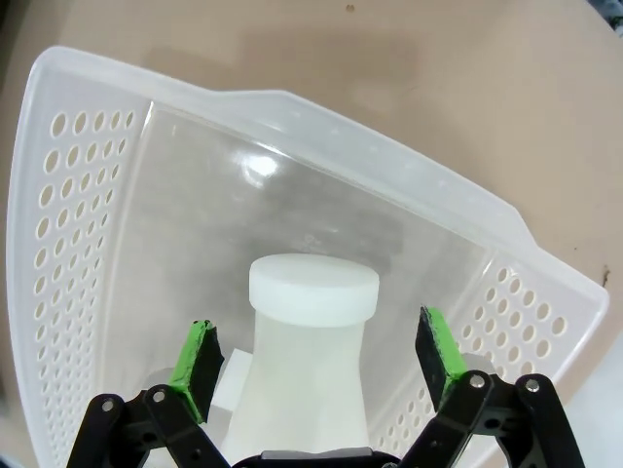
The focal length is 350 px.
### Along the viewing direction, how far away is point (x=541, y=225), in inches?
approximately 6.6in

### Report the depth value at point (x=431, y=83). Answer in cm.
approximately 14.0cm

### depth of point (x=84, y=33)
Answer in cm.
approximately 12.1cm

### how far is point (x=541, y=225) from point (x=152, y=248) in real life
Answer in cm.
approximately 20.6cm

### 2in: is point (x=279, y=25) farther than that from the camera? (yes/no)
yes

